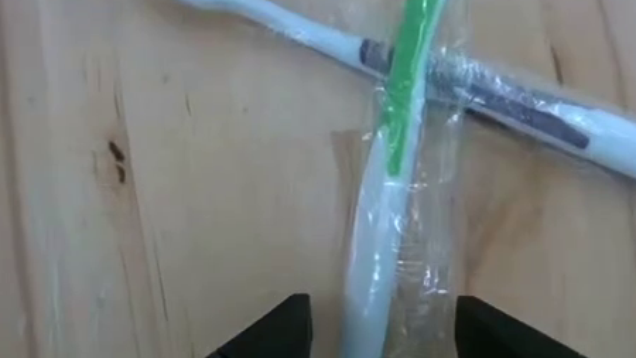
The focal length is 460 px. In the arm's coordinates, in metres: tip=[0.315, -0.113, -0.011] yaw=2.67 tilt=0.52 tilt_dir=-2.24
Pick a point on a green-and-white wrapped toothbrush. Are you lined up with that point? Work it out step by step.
Green-and-white wrapped toothbrush: at (382, 234)
Where the gripper would land: (382, 312)
Gap right in the image ≈ 0.001 m
Gap up in the image ≈ 0.018 m
Image right, in the arm's axes = (cos(yaw), sin(yaw)) = (cos(2.67), sin(2.67)) = (-0.891, 0.454)
Image up, in the arm's axes = (-sin(yaw), cos(yaw)) = (-0.454, -0.891)
Move = gap right · image right + gap up · image up = 0.001 · (-0.891, 0.454) + 0.018 · (-0.454, -0.891) = (-0.009, -0.016) m
Target = tip + move = (0.315, -0.113) + (-0.009, -0.016) = (0.306, -0.129) m
Length of the move = √((-0.009)² + (-0.016)²) = 0.018 m
Lined up (within 0.02 m)? 0.018 < 0.02, so yes
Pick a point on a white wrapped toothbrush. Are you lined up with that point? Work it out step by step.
White wrapped toothbrush: at (551, 120)
Where the gripper would land: (382, 312)
Gap right in the image ≈ 0.047 m
Gap up in the image ≈ 0.050 m
Image right, in the arm's axes = (cos(yaw), sin(yaw)) = (cos(2.67), sin(2.67)) = (-0.891, 0.454)
Image up, in the arm's axes = (-sin(yaw), cos(yaw)) = (-0.454, -0.891)
Move = gap right · image right + gap up · image up = 0.047 · (-0.891, 0.454) + 0.050 · (-0.454, -0.891) = (-0.065, -0.023) m
Target = tip + move = (0.315, -0.113) + (-0.065, -0.023) = (0.250, -0.136) m
Length of the move = √((-0.065)² + (-0.023)²) = 0.069 m
Lined up (within 0.02 m)? 0.069 ≥ 0.02, so no
